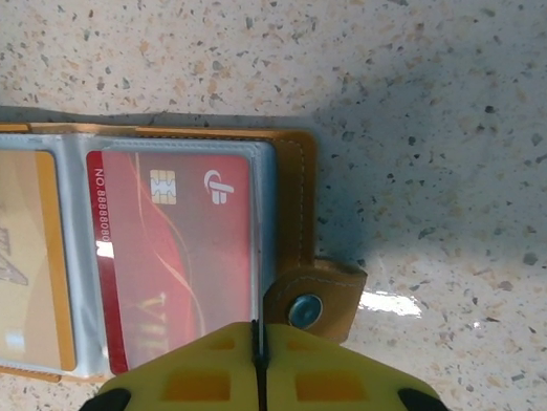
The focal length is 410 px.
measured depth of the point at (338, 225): 13.0 cm
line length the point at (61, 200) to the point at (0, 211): 2.9 cm
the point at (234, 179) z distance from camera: 12.2 cm
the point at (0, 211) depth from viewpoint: 14.7 cm
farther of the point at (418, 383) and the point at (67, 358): the point at (67, 358)
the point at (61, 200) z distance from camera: 13.9 cm
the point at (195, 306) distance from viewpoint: 13.6 cm
